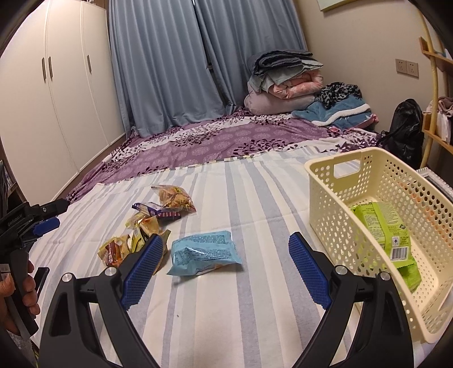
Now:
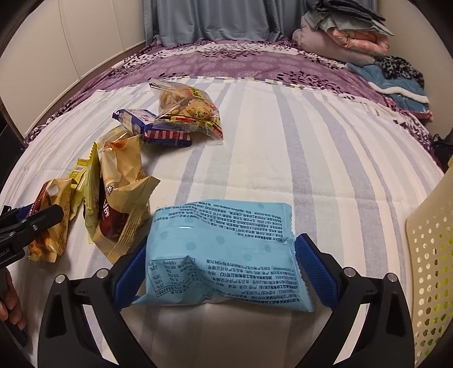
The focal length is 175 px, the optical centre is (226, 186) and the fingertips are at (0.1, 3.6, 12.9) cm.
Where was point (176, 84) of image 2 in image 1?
[166, 186]
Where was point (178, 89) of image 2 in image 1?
[168, 190]
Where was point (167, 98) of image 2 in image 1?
[163, 194]
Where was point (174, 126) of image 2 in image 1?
[171, 209]
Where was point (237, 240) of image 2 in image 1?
[202, 244]
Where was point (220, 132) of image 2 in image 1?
[194, 208]
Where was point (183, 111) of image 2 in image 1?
[173, 201]
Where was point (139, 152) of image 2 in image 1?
[157, 223]
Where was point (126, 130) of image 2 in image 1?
[144, 214]
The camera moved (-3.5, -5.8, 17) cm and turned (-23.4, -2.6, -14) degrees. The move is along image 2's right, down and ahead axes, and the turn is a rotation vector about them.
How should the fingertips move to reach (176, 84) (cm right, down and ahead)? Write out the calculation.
Match in image 1: (166, 186)
Lens distortion: too large to triangulate
Depth ~ 18.1 cm
Right of the camera ~ -6.1 cm
Down from the camera ~ -12.5 cm
From the fingertips = (right, down, depth) - fingertips = (-6.1, -12.5, 18.1) - (0.1, 3.6, 12.9) = (-6.2, -16.1, 5.2) cm
Between the fingers? no
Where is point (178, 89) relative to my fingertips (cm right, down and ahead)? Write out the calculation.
Match in image 1: (168, 190)
Lens distortion: too large to triangulate
Depth ~ 17.1 cm
Right of the camera ~ -5.4 cm
Down from the camera ~ -11.0 cm
From the fingertips = (right, down, depth) - fingertips = (-5.4, -11.0, 17.1) - (0.1, 3.6, 12.9) = (-5.5, -14.6, 4.2) cm
Between the fingers? no
